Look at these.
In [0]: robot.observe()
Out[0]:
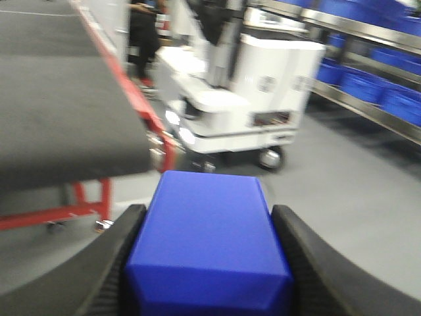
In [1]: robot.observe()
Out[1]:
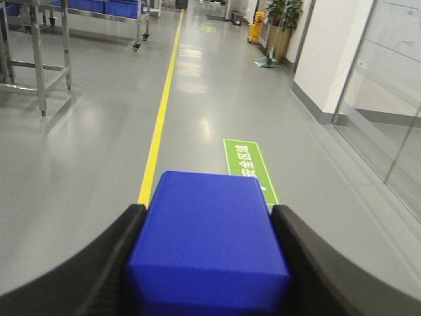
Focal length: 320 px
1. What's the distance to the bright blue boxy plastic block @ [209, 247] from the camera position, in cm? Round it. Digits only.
11
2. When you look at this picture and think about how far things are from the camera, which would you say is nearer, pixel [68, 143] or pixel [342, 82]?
pixel [68, 143]
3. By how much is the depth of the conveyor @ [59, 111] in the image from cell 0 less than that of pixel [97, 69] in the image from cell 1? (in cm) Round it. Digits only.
266
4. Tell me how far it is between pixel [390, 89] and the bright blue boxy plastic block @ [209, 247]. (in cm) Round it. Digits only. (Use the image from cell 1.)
256
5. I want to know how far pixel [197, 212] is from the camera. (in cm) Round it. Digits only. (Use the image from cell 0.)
11
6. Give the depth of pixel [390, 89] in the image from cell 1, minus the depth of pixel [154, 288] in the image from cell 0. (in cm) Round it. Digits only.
221
